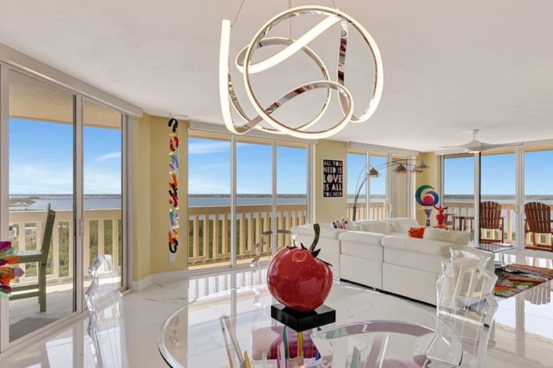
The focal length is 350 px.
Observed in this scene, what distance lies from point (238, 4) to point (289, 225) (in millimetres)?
4835

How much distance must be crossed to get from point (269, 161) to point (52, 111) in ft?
11.6

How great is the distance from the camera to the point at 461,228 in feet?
27.3

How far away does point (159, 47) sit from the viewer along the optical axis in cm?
251

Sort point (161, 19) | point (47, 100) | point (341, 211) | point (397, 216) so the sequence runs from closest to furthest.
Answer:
point (161, 19) < point (47, 100) < point (341, 211) < point (397, 216)

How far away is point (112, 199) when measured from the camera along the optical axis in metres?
4.14

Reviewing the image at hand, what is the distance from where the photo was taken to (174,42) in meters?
2.43

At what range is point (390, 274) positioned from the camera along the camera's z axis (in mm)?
4168

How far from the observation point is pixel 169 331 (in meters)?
1.66

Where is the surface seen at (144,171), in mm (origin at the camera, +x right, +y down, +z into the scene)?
(-1750, -169, 4655)

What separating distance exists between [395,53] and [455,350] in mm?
2038

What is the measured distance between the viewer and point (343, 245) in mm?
4849

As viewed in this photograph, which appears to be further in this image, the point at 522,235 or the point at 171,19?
the point at 522,235

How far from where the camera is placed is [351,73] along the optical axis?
3.07 meters

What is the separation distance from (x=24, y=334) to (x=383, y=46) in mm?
3631

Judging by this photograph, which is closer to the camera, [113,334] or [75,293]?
[113,334]

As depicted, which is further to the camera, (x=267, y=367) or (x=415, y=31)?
(x=415, y=31)

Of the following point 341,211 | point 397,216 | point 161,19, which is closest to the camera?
point 161,19

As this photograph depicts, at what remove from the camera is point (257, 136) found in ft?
18.4

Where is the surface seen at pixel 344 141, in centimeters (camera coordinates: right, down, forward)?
(139, -87, 719)

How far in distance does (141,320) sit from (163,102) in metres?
2.40

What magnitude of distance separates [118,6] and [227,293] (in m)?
1.83

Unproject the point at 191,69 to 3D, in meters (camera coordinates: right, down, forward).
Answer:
(-0.72, -0.97, 2.98)
